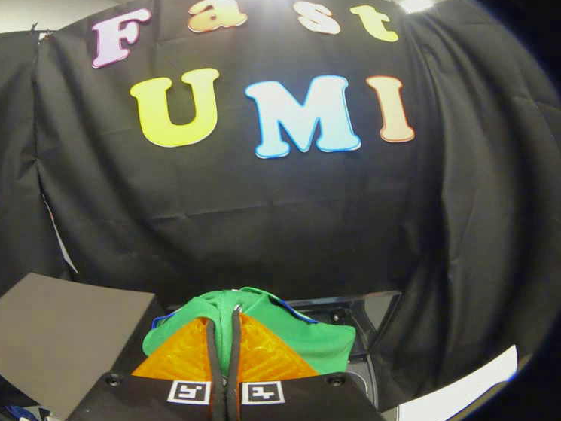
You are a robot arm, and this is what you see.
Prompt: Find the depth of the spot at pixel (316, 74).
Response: 0.769 m

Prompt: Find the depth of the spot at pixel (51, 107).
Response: 0.571 m

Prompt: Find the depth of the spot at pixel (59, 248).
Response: 0.718 m

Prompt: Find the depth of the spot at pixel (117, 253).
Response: 0.831 m

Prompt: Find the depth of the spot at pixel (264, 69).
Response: 0.743 m

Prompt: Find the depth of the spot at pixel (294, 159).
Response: 0.839 m

